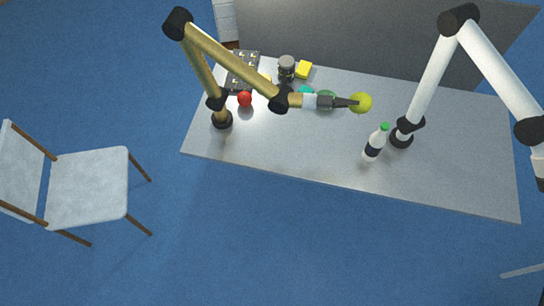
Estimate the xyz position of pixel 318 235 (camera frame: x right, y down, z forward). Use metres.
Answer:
(0.297, 0.527, 2.150)

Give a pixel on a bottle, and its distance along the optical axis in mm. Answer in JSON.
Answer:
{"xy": [376, 143], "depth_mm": 1255}

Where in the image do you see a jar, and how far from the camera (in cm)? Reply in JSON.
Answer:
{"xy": [286, 69], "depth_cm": 148.6}

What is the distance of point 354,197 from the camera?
7.441ft

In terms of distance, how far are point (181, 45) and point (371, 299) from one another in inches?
68.31

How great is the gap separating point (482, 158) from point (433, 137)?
0.205m

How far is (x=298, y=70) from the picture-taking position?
157.3cm

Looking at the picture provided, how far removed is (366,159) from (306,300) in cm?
104.3

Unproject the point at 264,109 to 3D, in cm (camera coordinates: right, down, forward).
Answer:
(-3.4, -19.5, 150.5)

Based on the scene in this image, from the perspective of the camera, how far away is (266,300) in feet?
6.473

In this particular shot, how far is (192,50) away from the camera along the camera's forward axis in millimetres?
1098

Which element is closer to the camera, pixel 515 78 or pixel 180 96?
pixel 515 78

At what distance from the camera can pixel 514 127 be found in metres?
0.860

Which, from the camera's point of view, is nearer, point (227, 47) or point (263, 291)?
point (263, 291)

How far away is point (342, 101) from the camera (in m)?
1.047

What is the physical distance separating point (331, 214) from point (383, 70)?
0.959m

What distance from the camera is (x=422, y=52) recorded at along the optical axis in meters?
1.760

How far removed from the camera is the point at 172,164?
2.393m

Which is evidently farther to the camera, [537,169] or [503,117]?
[503,117]

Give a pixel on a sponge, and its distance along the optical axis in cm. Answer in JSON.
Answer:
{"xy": [303, 70], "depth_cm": 157.5}
